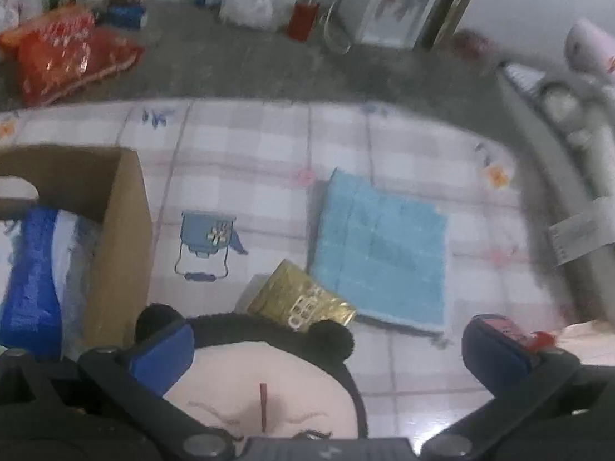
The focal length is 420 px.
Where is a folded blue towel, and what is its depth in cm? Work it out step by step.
Position in the image: (383, 252)
Edges: (316, 232), (445, 274)
Span in pixels = √((445 − 316)² + (274 − 232)²) = 136 px
True span ≈ 14.0 cm
Depth = focal length × true span / span in pixels = 420 × 14.0 / 136 = 43.2 cm
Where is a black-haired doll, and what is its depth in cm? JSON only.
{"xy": [269, 382], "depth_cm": 22.2}
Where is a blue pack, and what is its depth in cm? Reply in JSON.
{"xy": [33, 277], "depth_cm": 25.2}
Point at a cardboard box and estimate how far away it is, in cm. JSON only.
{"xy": [120, 238], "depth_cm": 25.4}
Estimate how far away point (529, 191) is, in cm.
52.0
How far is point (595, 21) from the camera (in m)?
1.64
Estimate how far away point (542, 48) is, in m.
1.79
